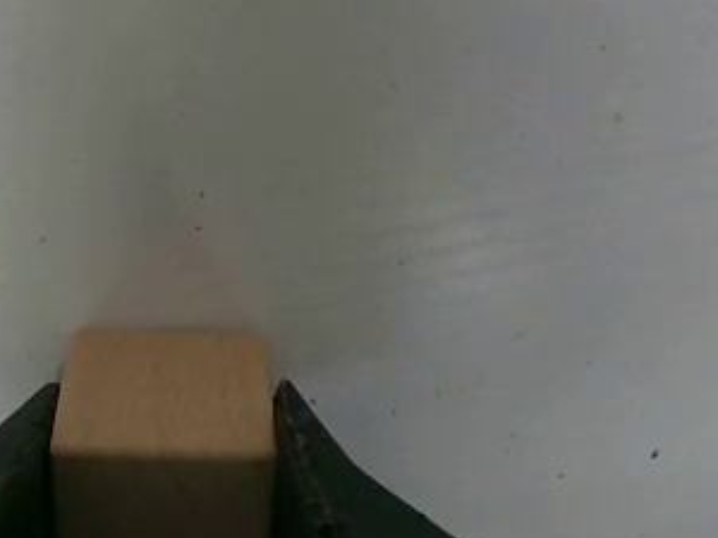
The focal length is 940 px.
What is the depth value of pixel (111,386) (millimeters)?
About 127 mm from the camera.
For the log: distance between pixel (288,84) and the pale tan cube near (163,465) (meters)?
Best guess: 0.05 m.
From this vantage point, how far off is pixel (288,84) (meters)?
Somewhere near 0.13 m.
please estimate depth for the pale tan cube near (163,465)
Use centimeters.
About 12 cm.
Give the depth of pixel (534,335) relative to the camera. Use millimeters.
About 159 mm.
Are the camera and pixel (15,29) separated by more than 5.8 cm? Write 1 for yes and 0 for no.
1
